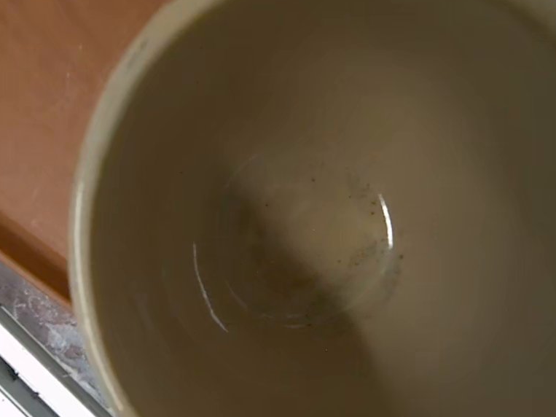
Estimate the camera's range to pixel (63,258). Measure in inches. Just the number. 6.3
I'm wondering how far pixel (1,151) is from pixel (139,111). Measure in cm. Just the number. 11.1
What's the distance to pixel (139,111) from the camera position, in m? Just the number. 0.076
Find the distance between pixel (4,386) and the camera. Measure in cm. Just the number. 16.1
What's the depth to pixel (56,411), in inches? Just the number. 6.4
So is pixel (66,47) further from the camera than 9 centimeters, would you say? yes
